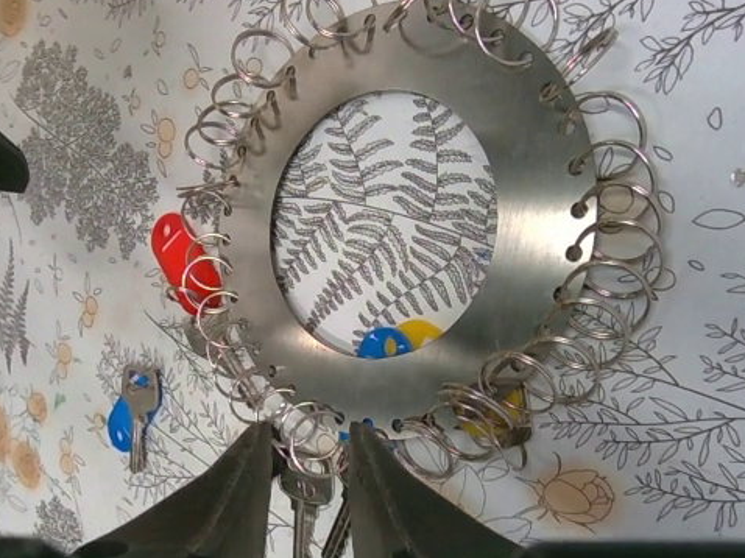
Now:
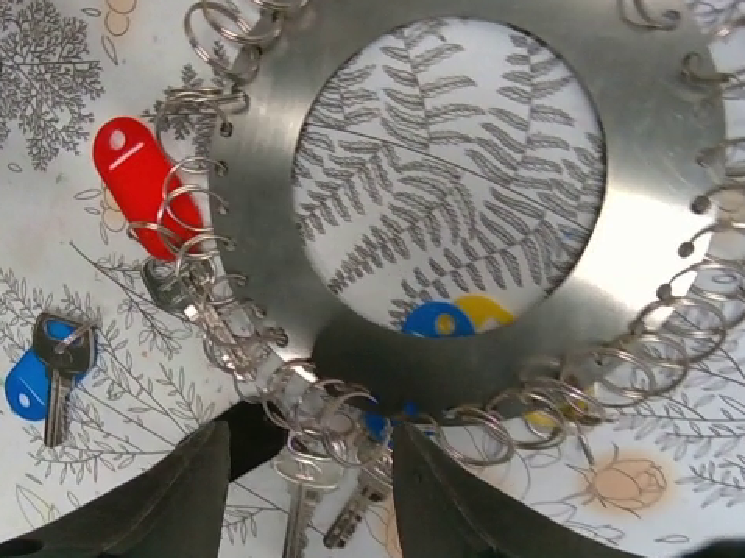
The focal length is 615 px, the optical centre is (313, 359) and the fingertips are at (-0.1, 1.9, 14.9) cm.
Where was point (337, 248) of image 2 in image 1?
[310, 292]
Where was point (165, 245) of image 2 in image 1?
[192, 303]
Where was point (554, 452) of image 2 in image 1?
[502, 464]
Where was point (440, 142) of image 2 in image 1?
[373, 194]
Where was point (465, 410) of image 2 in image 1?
[410, 422]
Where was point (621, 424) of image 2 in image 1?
[559, 433]
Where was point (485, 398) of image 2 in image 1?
[424, 410]
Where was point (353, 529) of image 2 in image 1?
[342, 543]
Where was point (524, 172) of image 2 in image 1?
[439, 207]
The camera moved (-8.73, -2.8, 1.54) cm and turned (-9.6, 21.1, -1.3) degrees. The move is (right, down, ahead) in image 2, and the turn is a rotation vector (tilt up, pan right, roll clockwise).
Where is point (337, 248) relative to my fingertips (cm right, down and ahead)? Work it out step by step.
Same point in image 1: (310, 292)
Lens distortion: small
Without the rotation = (310, 292) rotated by (9.6, -21.1, 1.3) degrees = (70, 171)
Parallax in x = 70 - 337 = -267 px
Pixels from centre = 70 - 313 = -243 px
Depth = (focal length * move right - pixels from centre * move ahead) / parallax = (615 * (-8.73) - (-243) * 1.54) / (-267) = (-5368.95 - (-374.22)) / (-267) = -4994.73 / (-267) = 18.7 cm
Right of the camera = (x - centre x) * depth / focal length = (337 - 313) * 18.7 / 615 = 0.7 cm
Down from the camera = (y - centre y) * depth / focal length = (248 - 359) * 18.7 / 615 = -3.4 cm
Offset = (right, down, depth) - fingertips = (0.7, -3.4, 18.7) - (-0.1, 1.9, 14.9) = (0.8, -5.3, 3.8) cm
Would the fingertips close on that exact spot? no
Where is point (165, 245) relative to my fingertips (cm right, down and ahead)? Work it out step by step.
Same point in image 1: (192, 303)
Lens distortion: small
Without the rotation = (192, 303) rotated by (9.6, -21.1, 1.3) degrees = (-82, 171)
Parallax in x = -82 - 165 = -247 px
Pixels from centre = -82 - 313 = -395 px
Depth = (focal length * move right - pixels from centre * move ahead) / parallax = (615 * (-8.73) - (-395) * 1.54) / (-247) = (-5368.95 - (-608.3)) / (-247) = -4760.65 / (-247) = 19.3 cm
Right of the camera = (x - centre x) * depth / focal length = (165 - 313) * 19.3 / 615 = -4.6 cm
Down from the camera = (y - centre y) * depth / focal length = (245 - 359) * 19.3 / 615 = -3.6 cm
Offset = (right, down, depth) - fingertips = (-4.6, -3.6, 19.3) - (-0.1, 1.9, 14.9) = (-4.5, -5.5, 4.4) cm
Would the fingertips close on that exact spot? no
